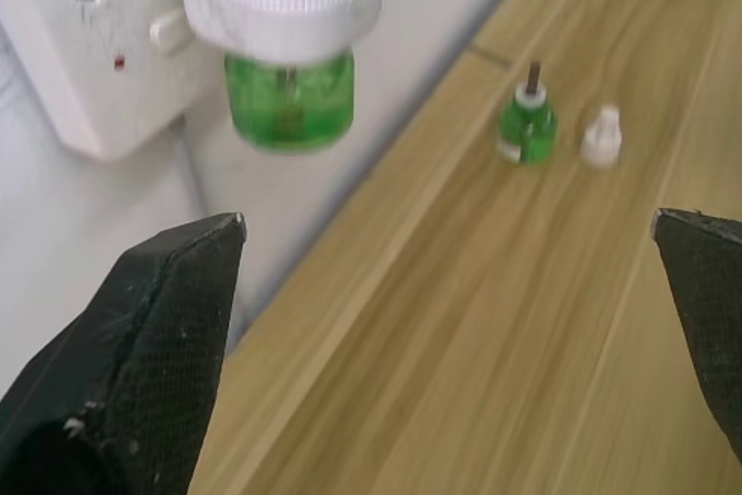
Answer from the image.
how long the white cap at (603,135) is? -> 1.8 inches
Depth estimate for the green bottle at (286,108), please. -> 7.5 inches
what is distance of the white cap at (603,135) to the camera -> 17.2 inches
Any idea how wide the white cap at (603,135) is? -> 1.0 inches
